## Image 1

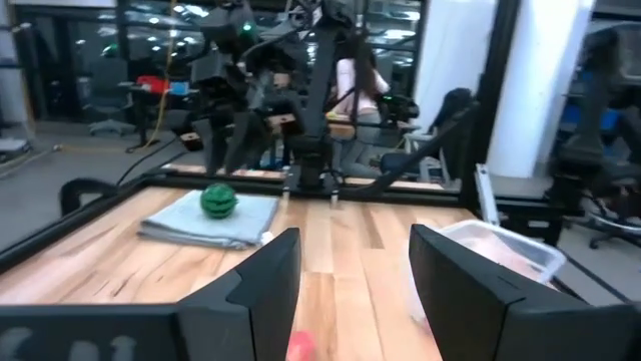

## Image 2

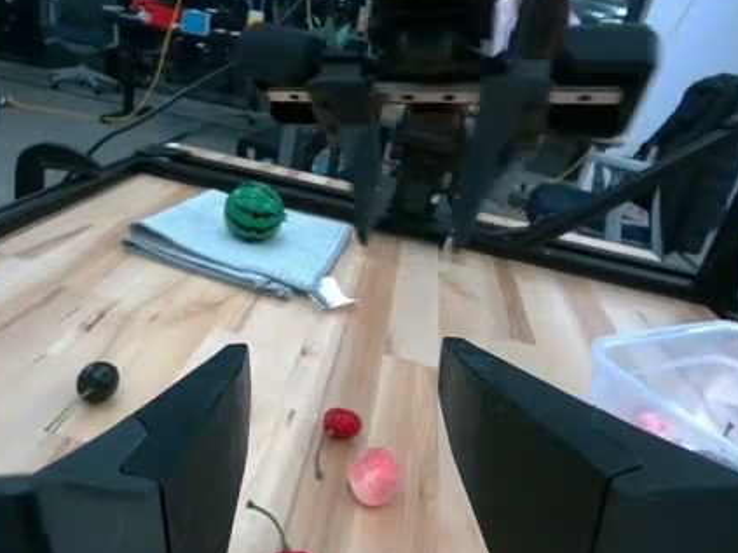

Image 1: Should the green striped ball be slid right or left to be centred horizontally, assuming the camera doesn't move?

right

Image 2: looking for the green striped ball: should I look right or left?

left

